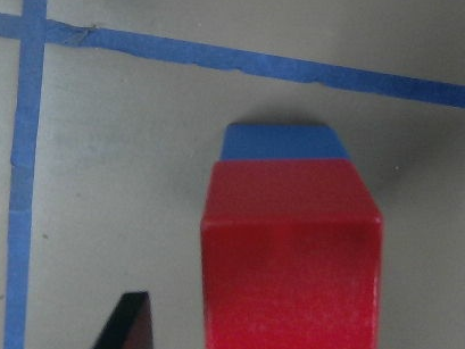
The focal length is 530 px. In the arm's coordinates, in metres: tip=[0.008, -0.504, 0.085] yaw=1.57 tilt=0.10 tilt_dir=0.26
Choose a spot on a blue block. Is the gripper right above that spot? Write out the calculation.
Blue block: at (281, 140)
Spot straight below the gripper: (307, 305)
Error right in the image ≈ -0.004 m
Error up in the image ≈ 0.036 m
Image right, in the arm's axes = (cos(yaw), sin(yaw)) = (cos(1.57), sin(1.57)) = (0.001, 1.000)
Image up, in the arm's axes = (-sin(yaw), cos(yaw)) = (-1.000, 0.001)
Move = error right × image right + error up × image up = -0.004 × (0.001, 1.000) + 0.036 × (-1.000, 0.001) = (-0.036, -0.004) m
New position = tip + move = (0.008, -0.504) + (-0.036, -0.004) = (-0.028, -0.508) m
Length of the move = √((-0.036)² + (-0.004)²) = 0.036 m
Lined up (within 0.02 m)? 0.036 ≥ 0.02, so no
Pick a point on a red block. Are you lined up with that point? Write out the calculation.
Red block: at (290, 265)
Spot straight below the gripper: (307, 305)
Error right in the image ≈ -0.006 m
Error up in the image ≈ 0.019 m
Image right, in the arm's axes = (cos(yaw), sin(yaw)) = (cos(1.57), sin(1.57)) = (0.001, 1.000)
Image up, in the arm's axes = (-sin(yaw), cos(yaw)) = (-1.000, 0.001)
Move = error right × image right + error up × image up = -0.006 × (0.001, 1.000) + 0.019 × (-1.000, 0.001) = (-0.019, -0.006) m
New position = tip + move = (0.008, -0.504) + (-0.019, -0.006) = (-0.011, -0.510) m
Length of the move = √((-0.019)² + (-0.006)²) = 0.01992 m
Lined up (within 0.02 m)? 0.01992 < 0.02, so yes
